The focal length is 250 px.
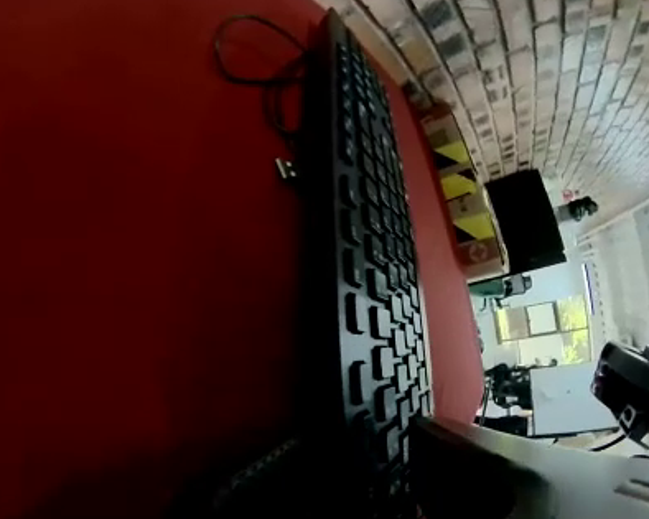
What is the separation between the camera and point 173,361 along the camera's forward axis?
6.5cm

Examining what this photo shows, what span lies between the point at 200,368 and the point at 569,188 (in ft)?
5.984

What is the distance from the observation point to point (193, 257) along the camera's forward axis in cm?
8.1

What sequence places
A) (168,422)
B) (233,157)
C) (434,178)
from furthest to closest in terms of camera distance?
(434,178) → (233,157) → (168,422)

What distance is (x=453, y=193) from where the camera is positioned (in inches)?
18.02

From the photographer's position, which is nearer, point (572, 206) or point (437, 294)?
point (437, 294)

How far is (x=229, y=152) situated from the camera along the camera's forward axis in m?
0.106

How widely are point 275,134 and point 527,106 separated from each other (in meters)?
0.716

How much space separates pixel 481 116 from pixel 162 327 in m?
0.748

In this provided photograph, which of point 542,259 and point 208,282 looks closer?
point 208,282

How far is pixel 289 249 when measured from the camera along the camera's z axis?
10.6 cm

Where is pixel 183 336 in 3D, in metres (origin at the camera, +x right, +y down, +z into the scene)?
(-0.043, 0.022, 0.070)

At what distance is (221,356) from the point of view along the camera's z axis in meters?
0.076

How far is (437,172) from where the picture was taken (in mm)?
462

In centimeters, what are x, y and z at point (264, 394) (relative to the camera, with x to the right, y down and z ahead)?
(-2.3, 4.7, 8.0)

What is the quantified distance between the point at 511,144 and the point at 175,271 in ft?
3.088

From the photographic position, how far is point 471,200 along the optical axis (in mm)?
434
